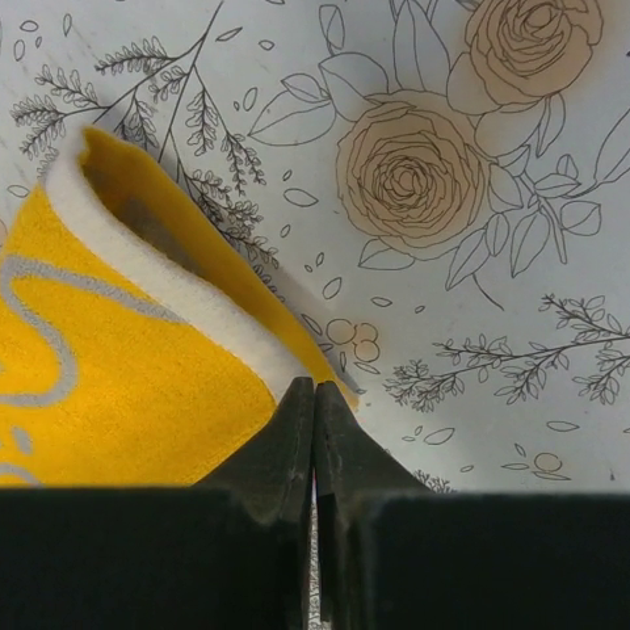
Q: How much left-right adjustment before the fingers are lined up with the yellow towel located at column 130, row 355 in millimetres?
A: 62 mm to the left, roughly.
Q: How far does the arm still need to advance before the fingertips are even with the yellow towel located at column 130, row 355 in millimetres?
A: Around 30 mm forward.
